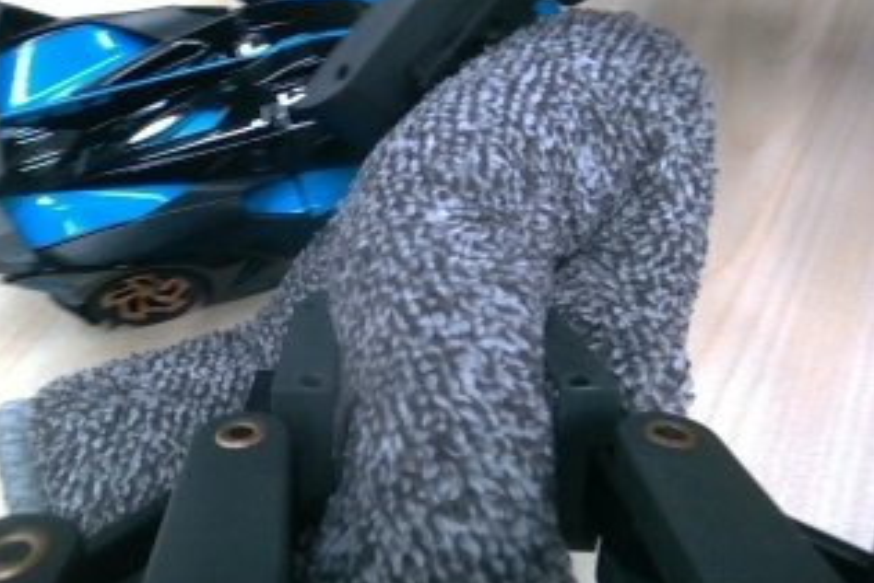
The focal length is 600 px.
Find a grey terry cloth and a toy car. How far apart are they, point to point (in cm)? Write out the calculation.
Grey terry cloth: pixel (529, 203), depth ≈ 7.8 cm
Toy car: pixel (128, 183), depth ≈ 11.2 cm
Gap in the image plane ≈ 6.6 cm
Depth gap = 11.2 − 7.8 = 3.4 cm
Straight-line distance = √(gap in the image plane² + depth gap²) = √(6.6² + 3.4²) = 7.4 cm
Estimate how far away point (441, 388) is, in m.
0.061
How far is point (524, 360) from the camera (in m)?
0.065
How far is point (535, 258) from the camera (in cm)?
7.6
